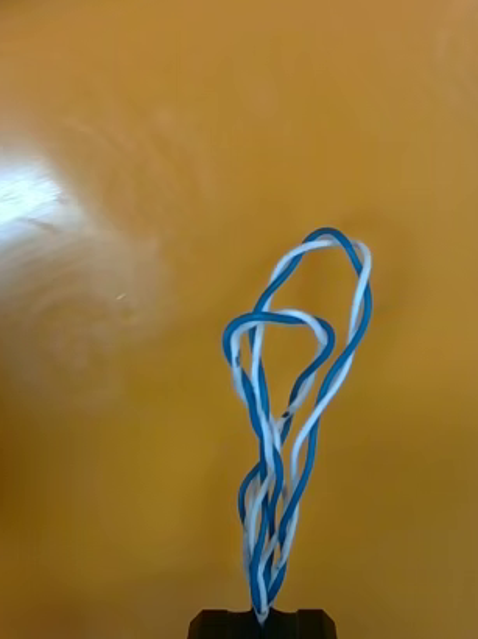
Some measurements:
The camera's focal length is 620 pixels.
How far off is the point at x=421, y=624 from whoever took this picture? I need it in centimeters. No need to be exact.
11 centimeters or so.
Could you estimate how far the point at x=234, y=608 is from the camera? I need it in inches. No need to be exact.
Estimated at 5 inches.
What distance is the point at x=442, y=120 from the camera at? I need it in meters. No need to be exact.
Looks like 0.09 meters.
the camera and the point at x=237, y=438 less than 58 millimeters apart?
No
